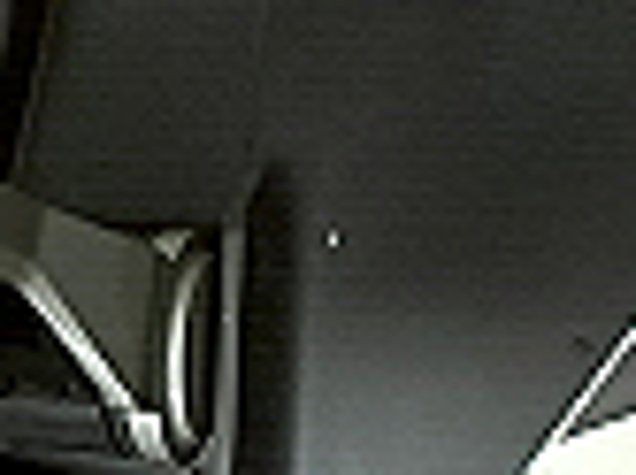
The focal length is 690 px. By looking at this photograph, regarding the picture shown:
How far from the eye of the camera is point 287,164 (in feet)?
1.310

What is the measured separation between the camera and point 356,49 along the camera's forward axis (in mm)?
409

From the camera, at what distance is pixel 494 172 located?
391 mm

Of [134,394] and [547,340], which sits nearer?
[134,394]

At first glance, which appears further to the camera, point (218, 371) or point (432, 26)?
point (432, 26)

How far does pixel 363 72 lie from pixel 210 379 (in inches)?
7.67

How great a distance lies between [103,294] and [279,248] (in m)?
0.121

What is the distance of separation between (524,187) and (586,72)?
7.0 centimetres

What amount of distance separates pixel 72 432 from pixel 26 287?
108mm

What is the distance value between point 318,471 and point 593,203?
202 millimetres

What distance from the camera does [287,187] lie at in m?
0.396

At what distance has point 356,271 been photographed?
1.263 feet

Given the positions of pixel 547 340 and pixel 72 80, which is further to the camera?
pixel 72 80

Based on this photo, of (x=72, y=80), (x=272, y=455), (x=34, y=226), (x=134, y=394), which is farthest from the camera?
(x=72, y=80)

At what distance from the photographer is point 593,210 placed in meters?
0.381

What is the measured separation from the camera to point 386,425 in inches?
14.53

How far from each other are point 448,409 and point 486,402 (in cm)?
2.0

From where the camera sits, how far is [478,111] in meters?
0.397

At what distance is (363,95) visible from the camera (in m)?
0.404

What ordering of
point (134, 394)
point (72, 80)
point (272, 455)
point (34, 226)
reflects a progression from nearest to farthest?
1. point (34, 226)
2. point (134, 394)
3. point (272, 455)
4. point (72, 80)

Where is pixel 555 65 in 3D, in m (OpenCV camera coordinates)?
(0.127, -0.094, 0.395)

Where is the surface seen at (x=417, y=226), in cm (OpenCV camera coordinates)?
(5.3, -0.6, 38.8)

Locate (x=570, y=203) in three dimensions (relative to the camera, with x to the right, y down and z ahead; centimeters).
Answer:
(13.2, -1.8, 38.4)
